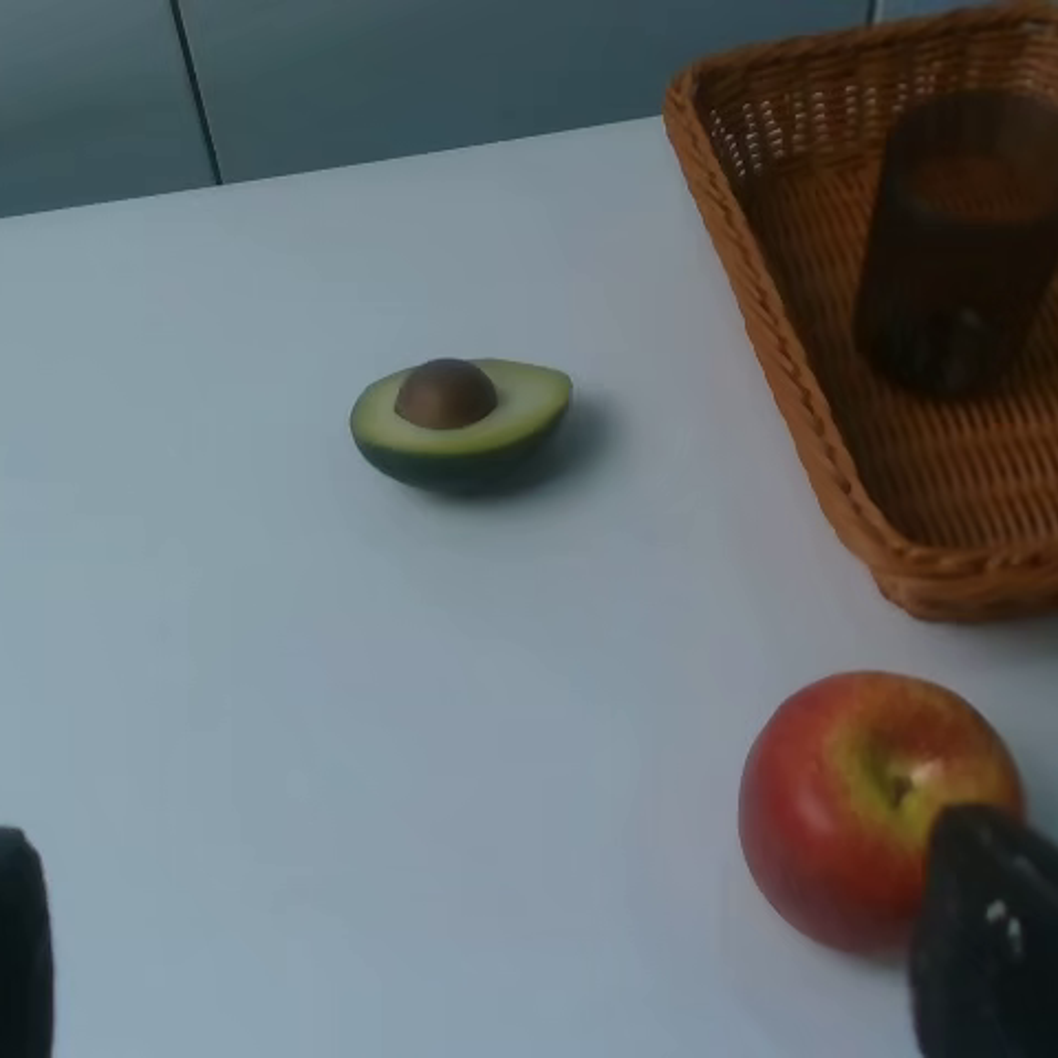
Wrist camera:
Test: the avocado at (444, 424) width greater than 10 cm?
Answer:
No.
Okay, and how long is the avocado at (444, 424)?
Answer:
7.9 cm.
